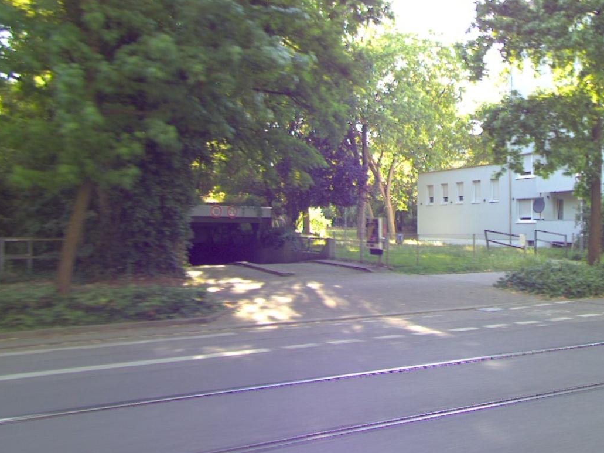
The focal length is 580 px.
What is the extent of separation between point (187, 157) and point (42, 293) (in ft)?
20.2

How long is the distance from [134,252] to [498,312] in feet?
31.3

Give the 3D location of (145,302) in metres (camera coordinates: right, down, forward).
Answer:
(-2.53, 1.19, 9.96)

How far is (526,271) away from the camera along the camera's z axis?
13.9 meters

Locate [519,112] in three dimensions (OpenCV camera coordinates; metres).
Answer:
(5.94, -3.00, 15.09)

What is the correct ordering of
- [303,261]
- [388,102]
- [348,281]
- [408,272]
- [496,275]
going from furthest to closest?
[388,102] → [303,261] → [408,272] → [496,275] → [348,281]

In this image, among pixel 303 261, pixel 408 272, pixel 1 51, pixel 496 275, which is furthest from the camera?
pixel 303 261

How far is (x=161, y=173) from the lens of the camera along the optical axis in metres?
15.5

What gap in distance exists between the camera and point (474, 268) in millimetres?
18329

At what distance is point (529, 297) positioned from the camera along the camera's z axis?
1254 centimetres

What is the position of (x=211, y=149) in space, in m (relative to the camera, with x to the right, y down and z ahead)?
(-2.44, -2.04, 16.30)

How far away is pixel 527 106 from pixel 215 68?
8814 mm

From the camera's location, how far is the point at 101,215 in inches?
615

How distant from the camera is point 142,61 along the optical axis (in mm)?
9215

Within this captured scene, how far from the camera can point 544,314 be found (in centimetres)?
967

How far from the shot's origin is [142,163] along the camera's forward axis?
15.6 meters

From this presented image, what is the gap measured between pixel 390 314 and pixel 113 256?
26.7 feet

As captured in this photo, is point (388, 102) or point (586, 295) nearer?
point (586, 295)

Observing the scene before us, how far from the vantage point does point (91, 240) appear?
15481 millimetres

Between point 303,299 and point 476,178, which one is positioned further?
point 476,178

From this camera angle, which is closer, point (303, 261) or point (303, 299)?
point (303, 299)

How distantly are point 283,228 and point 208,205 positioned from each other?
377 cm

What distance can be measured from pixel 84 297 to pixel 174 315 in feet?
4.70
